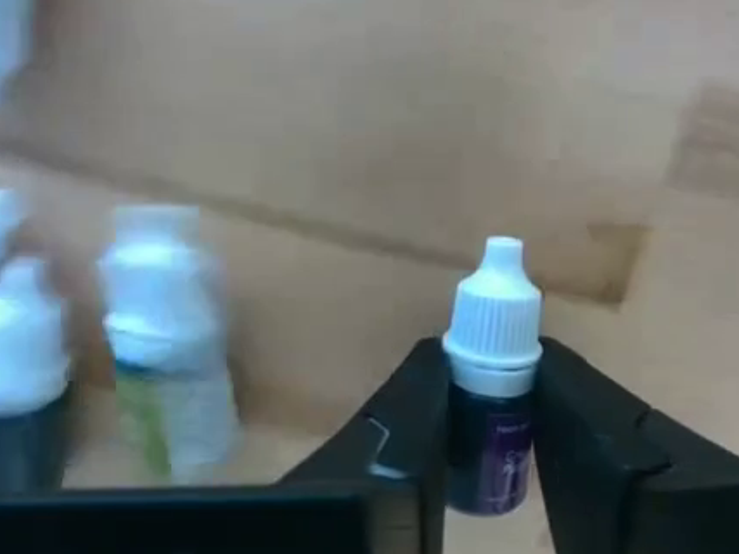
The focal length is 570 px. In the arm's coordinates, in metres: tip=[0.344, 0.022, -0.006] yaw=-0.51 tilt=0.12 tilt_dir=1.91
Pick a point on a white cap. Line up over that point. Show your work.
White cap: at (11, 357)
Spot straight below the gripper: (500, 373)
Gap right in the picture ≈ -0.089 m
Gap up in the picture ≈ 0.005 m
Picture right, in the arm's axes = (cos(yaw), sin(yaw)) = (cos(-0.51), sin(-0.51)) = (0.873, -0.488)
Picture up, in the arm's axes = (-sin(yaw), cos(yaw)) = (0.488, 0.873)
Move = gap right × picture right + gap up × picture up = -0.089 × (0.873, -0.488) + 0.005 × (0.488, 0.873) = (-0.075, 0.048) m
Goal = tip + move = (0.344, 0.022) + (-0.075, 0.048) = (0.269, 0.070) m
Length of the move = √((-0.075)² + 0.048²) = 0.089 m
Lined up already (within 0.02 m)? 0.089 ≥ 0.02, so no
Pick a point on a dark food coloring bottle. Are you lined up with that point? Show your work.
Dark food coloring bottle: at (492, 345)
Spot straight below the gripper: (500, 373)
Gap right in the picture ≈ -0.002 m
Gap up in the picture ≈ 0.012 m
Picture right, in the arm's axes = (cos(yaw), sin(yaw)) = (cos(-0.51), sin(-0.51)) = (0.873, -0.488)
Picture up, in the arm's axes = (-sin(yaw), cos(yaw)) = (0.488, 0.873)
Move = gap right × picture right + gap up × picture up = -0.002 × (0.873, -0.488) + 0.012 × (0.488, 0.873) = (0.004, 0.011) m
Goal = tip + move = (0.344, 0.022) + (0.004, 0.011) = (0.348, 0.033) m
Length of the move = √(0.004² + 0.011²) = 0.012 m
Lined up (within 0.02 m)? 0.012 < 0.02, so yes
